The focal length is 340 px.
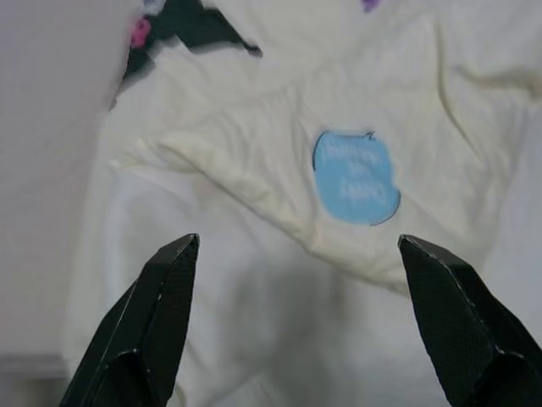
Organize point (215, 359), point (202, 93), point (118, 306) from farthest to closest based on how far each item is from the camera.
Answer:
point (202, 93) → point (215, 359) → point (118, 306)

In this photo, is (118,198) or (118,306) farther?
(118,198)

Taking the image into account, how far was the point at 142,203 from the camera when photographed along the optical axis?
25.8 centimetres

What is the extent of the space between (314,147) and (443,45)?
163 mm

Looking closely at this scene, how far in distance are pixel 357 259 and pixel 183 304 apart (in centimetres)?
22.0

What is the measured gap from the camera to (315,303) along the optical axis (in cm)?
28.9

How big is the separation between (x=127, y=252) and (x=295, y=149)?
15.8 cm

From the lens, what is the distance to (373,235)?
288mm

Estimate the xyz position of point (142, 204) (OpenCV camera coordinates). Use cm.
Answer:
(-9.7, 0.5, 25.8)

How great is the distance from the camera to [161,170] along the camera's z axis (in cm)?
27.1

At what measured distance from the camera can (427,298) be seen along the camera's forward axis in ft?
0.311

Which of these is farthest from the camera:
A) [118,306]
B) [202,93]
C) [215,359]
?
[202,93]

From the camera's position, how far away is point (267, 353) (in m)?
0.271

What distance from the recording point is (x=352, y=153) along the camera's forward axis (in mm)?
305

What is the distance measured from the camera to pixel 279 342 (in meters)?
0.276

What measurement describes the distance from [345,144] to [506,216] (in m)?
0.168

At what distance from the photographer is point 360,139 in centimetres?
31.1

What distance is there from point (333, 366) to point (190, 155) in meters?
0.221

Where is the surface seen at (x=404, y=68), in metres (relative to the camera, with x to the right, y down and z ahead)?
(0.130, -0.126, 0.329)

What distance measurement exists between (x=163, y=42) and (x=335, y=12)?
0.710ft

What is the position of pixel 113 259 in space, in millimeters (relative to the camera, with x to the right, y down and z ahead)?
(-109, 42, 234)

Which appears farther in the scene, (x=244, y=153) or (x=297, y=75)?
(x=297, y=75)

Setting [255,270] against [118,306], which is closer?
[118,306]
